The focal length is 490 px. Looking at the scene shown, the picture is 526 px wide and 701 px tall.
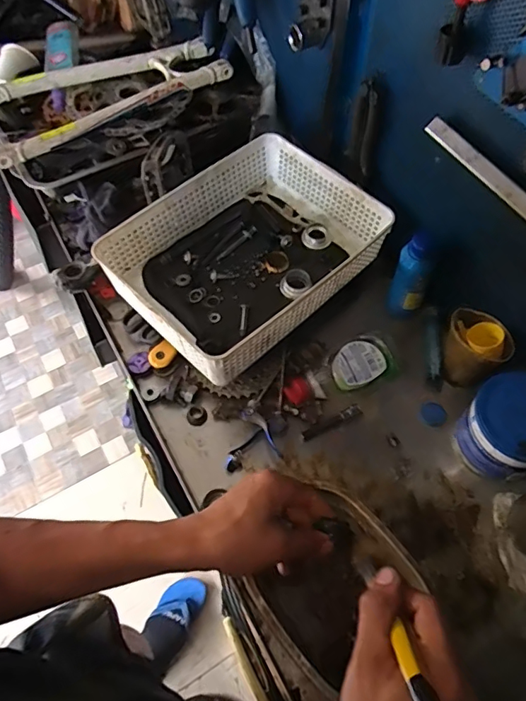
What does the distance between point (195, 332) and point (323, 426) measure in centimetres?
20.7

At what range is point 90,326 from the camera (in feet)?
4.379

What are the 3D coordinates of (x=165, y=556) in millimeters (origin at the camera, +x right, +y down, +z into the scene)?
(-77, 163, 395)

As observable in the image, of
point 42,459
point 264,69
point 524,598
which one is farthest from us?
point 42,459

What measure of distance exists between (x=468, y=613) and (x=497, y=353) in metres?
0.291

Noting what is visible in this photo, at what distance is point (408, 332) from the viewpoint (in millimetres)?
712

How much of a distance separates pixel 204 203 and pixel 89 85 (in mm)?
295

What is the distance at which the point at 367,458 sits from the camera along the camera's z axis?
60.6 cm

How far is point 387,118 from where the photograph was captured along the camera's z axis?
1.953ft

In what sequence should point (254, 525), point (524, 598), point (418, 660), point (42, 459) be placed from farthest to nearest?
point (42, 459), point (524, 598), point (254, 525), point (418, 660)

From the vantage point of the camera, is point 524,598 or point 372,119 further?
point 372,119

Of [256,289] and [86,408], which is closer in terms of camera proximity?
[256,289]

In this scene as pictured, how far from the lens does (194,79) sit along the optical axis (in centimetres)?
75.6

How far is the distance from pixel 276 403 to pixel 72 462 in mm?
1063

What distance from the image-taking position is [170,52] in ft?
2.585

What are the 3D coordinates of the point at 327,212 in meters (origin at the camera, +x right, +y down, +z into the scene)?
(0.098, -0.209, 0.734)

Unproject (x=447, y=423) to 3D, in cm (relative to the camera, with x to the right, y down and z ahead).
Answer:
(24.0, 9.4, 63.4)

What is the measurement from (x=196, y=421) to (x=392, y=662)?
362 mm

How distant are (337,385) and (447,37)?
40.0cm

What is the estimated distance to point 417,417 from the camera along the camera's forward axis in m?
0.638

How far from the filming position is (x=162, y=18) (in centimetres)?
79.9

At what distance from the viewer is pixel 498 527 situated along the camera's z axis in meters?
0.563

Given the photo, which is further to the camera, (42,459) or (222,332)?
(42,459)
